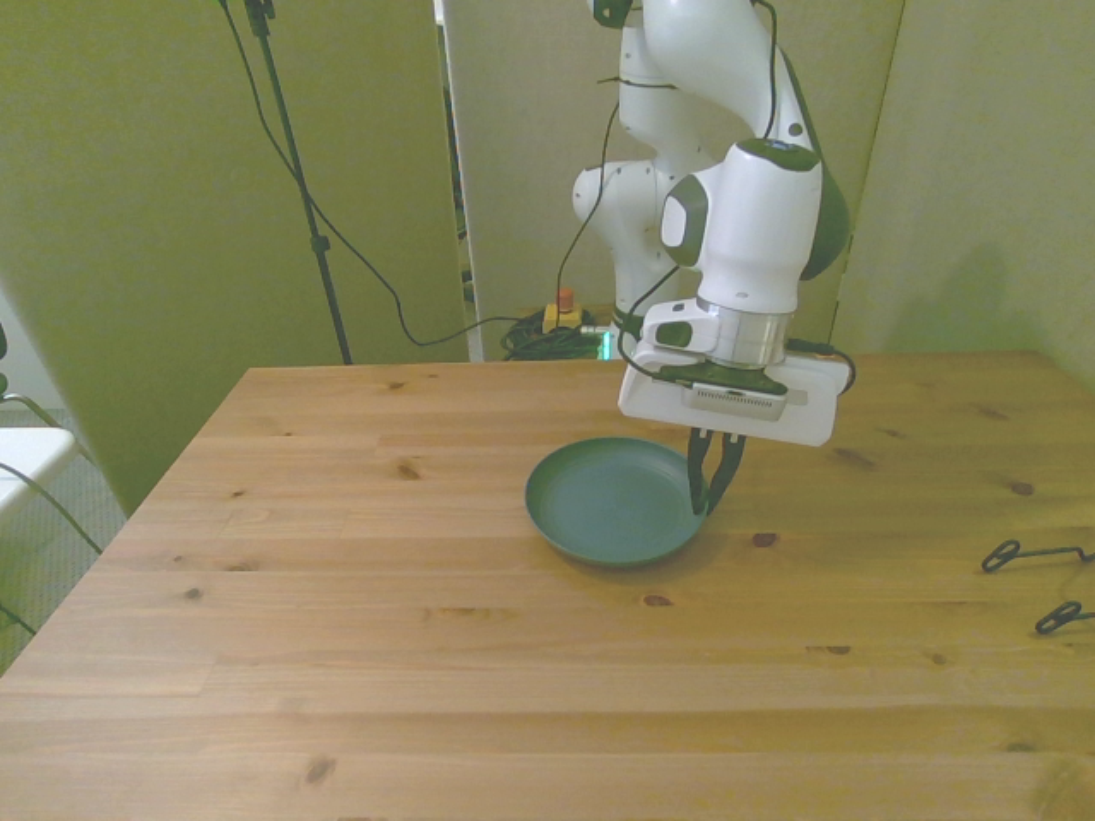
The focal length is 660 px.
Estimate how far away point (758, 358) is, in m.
0.567
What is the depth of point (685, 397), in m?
0.619
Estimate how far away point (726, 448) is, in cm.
63.9
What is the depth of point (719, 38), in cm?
65.0
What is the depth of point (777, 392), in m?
0.601
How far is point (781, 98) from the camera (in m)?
0.660
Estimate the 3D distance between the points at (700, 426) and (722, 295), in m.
0.138
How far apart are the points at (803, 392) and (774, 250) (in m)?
0.141
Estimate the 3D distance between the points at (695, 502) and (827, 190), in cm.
32.3
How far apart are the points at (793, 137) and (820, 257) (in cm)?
12.8
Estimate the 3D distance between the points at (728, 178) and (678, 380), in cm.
18.1
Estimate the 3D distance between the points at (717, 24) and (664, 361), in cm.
34.0
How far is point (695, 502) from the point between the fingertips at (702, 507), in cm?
1.8
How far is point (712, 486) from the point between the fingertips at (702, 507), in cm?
3.5
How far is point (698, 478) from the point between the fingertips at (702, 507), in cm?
4.2
